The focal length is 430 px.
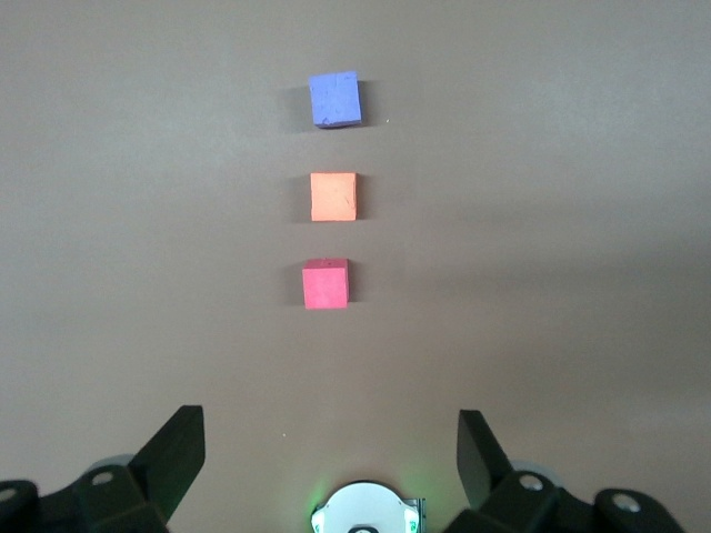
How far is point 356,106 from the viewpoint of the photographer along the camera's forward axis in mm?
548

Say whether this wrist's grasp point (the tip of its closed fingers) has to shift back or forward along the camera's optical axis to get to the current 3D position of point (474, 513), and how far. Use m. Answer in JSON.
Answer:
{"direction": "back", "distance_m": 0.076}

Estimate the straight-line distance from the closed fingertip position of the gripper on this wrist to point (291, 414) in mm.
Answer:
590

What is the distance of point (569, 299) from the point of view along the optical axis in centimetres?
66.3

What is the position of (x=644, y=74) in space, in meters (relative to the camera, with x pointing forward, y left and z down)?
(0.587, -0.393, -0.270)

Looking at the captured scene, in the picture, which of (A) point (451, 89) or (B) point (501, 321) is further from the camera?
(B) point (501, 321)

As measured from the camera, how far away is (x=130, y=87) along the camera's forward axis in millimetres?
601

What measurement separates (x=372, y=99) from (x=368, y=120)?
0.029 m

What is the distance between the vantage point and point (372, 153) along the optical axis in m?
0.618

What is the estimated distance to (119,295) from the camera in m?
0.673

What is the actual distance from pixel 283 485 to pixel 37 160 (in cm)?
65.0

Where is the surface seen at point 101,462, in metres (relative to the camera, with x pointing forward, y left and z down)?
(0.746, 0.450, 0.334)

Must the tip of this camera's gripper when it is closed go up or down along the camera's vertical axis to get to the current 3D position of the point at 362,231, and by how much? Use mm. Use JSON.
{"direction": "up", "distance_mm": 122}

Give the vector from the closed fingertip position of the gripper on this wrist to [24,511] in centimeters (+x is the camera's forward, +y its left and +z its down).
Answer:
(-6.8, 6.5, -0.8)

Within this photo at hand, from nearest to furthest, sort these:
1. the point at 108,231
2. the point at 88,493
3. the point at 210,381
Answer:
1. the point at 88,493
2. the point at 108,231
3. the point at 210,381

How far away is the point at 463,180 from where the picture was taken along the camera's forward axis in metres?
0.624

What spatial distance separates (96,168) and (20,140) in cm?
11.2

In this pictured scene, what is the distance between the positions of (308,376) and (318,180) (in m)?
0.322

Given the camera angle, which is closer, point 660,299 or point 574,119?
point 574,119

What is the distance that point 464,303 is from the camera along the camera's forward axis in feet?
2.192

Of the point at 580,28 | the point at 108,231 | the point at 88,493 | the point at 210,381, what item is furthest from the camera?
the point at 210,381

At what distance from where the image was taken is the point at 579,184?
62.3cm

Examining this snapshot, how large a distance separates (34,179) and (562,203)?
781mm

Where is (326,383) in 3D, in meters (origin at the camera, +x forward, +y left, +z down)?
(0.704, 0.054, 0.184)

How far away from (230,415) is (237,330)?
155 millimetres

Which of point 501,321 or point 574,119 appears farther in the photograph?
point 501,321

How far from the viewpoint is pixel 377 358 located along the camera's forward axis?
69.2 cm
